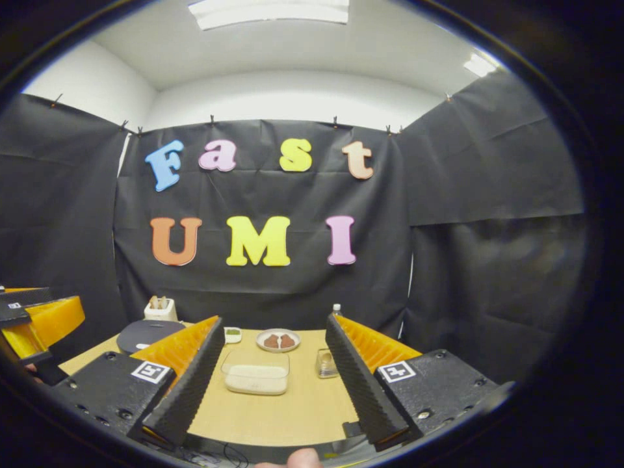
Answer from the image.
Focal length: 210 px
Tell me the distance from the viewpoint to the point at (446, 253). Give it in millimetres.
970 mm
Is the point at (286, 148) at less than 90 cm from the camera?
No
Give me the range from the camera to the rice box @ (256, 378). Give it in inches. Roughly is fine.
20 in
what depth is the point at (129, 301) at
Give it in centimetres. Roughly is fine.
84 cm
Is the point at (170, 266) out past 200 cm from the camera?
No
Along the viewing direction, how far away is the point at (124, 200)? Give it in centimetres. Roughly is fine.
86 cm
